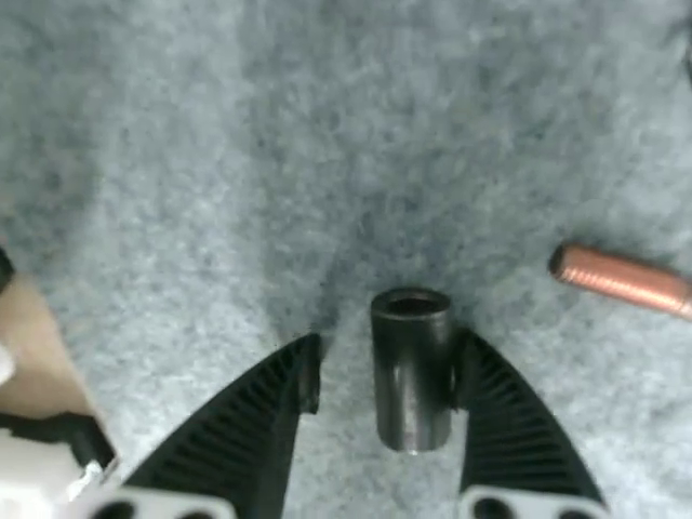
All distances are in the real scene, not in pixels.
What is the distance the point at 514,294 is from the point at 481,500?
0.157 ft

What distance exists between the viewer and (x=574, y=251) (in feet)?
0.343

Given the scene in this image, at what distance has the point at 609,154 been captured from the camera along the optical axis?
0.100 metres

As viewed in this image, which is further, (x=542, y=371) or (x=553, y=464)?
(x=542, y=371)

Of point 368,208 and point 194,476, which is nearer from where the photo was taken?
point 194,476

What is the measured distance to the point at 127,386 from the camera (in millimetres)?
117

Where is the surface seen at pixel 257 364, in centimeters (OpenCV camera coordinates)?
(-2.2, 2.3, 10.6)

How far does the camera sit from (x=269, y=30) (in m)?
0.095

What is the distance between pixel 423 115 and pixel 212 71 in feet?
0.140

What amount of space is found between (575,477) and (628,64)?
77mm

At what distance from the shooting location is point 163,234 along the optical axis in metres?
0.106

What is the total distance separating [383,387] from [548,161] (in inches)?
2.30

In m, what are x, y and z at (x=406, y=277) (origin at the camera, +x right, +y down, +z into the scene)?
(0.011, 0.004, 0.109)

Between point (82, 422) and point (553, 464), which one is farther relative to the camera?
point (82, 422)

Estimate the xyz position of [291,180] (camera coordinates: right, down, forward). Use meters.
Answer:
(-0.014, -0.017, 0.103)

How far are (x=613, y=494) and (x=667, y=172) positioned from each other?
0.266ft

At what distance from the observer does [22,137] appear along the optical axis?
0.331ft

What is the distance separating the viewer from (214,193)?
10.4 cm

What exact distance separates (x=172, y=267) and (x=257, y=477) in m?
0.050

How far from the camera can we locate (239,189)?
0.339ft

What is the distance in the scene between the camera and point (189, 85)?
9.8 cm
